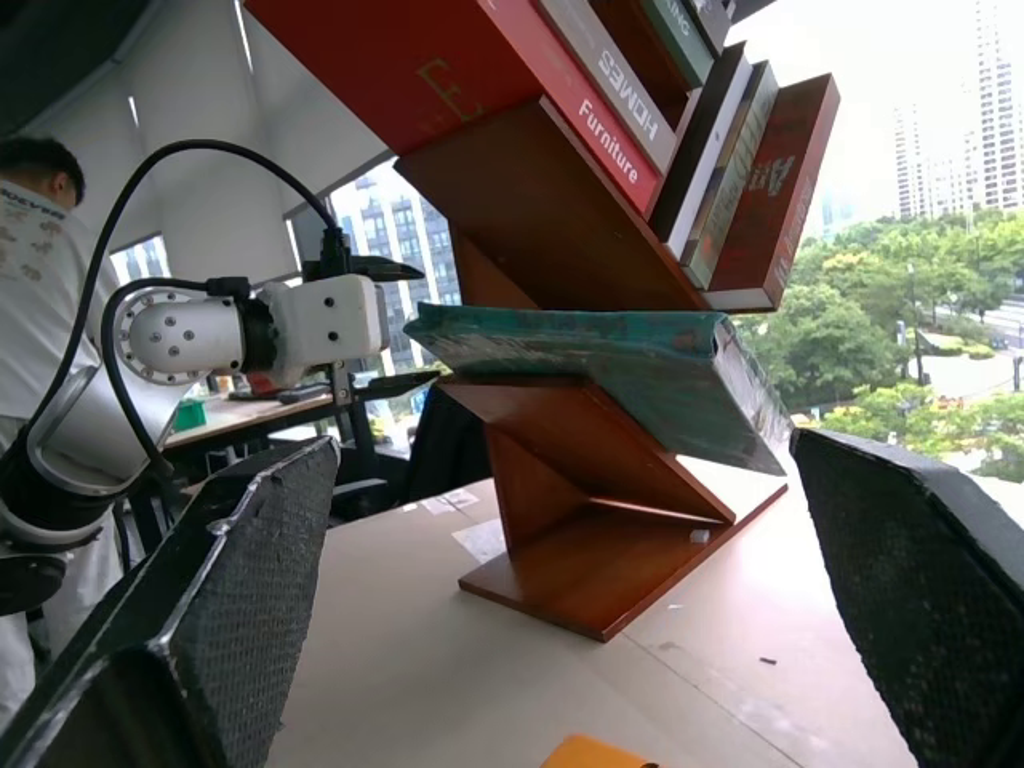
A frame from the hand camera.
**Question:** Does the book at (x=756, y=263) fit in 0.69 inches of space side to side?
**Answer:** no

